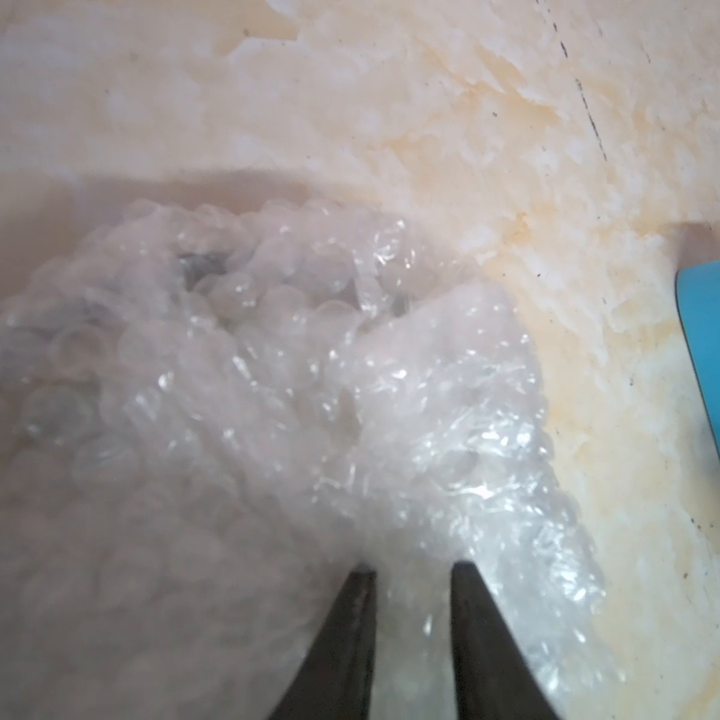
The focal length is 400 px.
If the wrap seen at x=233, y=386 were dragged vertically to the bottom of the photo, would the bottom-left quarter contain it?

yes

Is it true that the part of the wrap seen at x=233, y=386 is anywhere but the right half of the image?

yes

